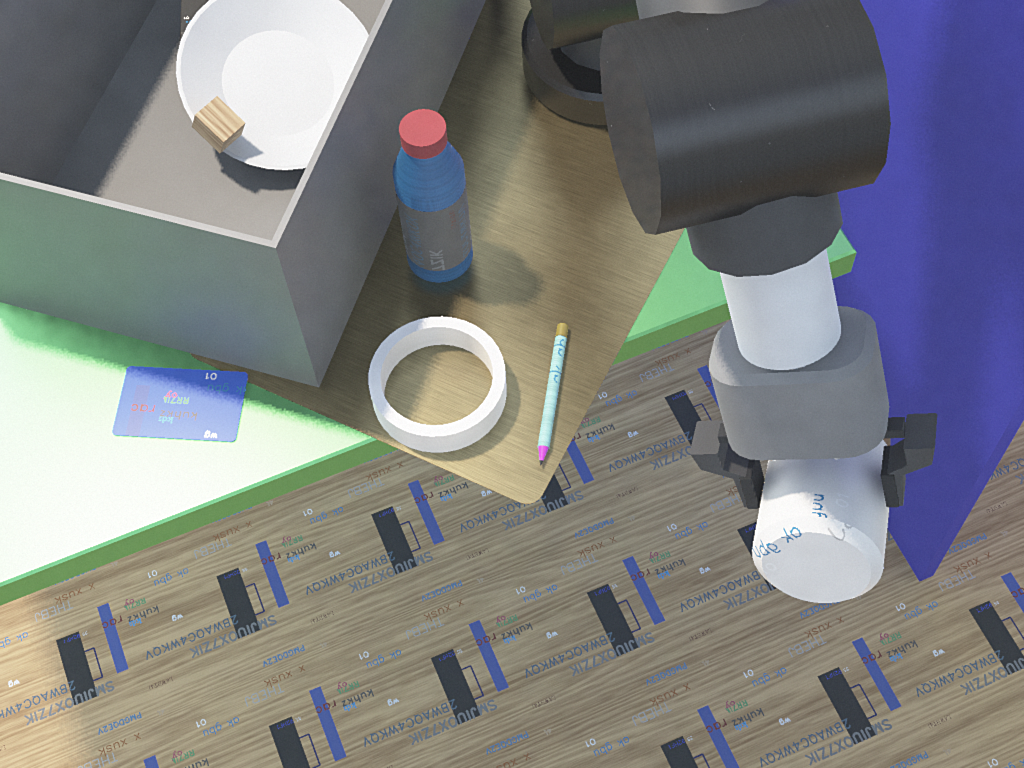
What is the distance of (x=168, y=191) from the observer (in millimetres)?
1095

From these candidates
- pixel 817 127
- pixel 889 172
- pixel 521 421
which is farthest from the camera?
pixel 889 172

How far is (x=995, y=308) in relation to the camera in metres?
1.42

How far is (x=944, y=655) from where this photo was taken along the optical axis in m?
1.82

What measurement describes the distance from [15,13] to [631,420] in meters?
1.15

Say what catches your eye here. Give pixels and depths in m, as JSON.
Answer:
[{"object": "pen", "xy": [552, 390], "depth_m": 0.996}]

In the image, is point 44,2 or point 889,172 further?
point 889,172

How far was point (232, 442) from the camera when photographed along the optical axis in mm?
995

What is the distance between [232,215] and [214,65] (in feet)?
0.38

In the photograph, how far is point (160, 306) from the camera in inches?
38.58

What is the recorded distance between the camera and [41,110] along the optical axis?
1.06m

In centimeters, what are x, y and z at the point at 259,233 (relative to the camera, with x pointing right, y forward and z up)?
(-18.4, 107.3, 11.0)

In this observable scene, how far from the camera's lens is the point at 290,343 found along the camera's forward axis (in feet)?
3.17

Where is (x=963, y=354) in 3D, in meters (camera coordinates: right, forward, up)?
(0.468, 1.523, 0.031)

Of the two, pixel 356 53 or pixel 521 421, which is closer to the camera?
pixel 521 421

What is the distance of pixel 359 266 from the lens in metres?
1.03

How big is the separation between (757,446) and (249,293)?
341 millimetres

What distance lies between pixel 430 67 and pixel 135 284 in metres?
0.28
